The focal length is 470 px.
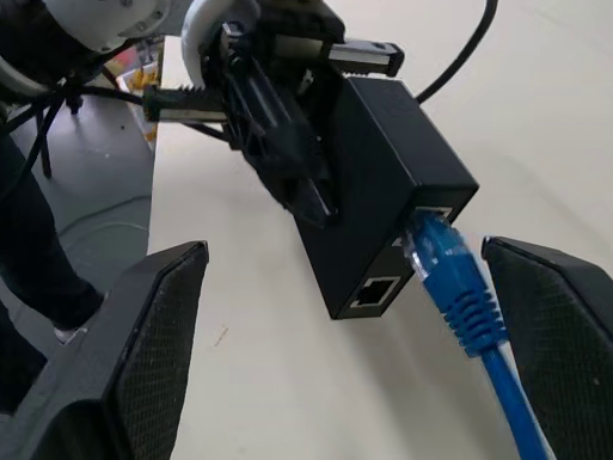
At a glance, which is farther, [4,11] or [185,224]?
[185,224]

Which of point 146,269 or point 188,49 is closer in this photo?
point 146,269

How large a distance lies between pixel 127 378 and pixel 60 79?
0.221m

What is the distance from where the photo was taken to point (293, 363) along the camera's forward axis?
8.75 inches

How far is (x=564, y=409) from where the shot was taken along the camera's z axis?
0.075m

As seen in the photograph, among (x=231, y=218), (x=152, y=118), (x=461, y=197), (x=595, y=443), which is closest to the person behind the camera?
(x=595, y=443)

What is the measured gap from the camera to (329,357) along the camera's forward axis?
0.222 metres

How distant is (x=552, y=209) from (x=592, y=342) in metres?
0.221

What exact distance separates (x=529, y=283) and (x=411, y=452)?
0.132 meters

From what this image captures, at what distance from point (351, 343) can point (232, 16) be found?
15.3cm

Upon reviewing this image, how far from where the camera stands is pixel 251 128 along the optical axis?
0.150 metres

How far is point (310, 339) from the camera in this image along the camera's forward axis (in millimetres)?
230

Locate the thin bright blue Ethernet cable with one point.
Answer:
(455, 284)

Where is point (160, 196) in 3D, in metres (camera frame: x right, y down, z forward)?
(-0.101, -0.023, 0.325)

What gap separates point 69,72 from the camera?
231 mm

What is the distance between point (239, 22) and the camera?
0.160 m

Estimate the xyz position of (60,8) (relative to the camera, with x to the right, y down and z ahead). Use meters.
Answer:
(-0.110, -0.098, 0.202)

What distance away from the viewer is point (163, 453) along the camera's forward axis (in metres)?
0.074
